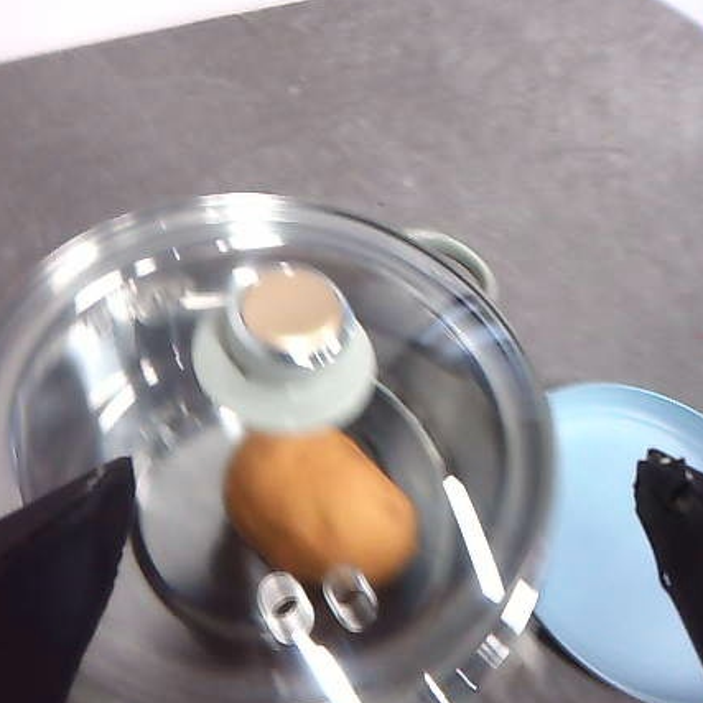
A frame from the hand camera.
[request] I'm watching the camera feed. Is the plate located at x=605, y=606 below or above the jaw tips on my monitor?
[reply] Below
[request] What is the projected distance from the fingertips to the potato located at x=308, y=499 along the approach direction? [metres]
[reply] 0.165 m
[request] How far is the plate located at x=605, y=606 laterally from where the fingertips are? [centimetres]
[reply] 12.2 cm right
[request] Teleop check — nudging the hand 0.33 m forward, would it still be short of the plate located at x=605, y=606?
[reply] No
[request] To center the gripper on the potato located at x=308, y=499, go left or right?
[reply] Left
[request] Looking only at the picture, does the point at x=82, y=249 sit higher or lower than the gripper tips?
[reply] Higher
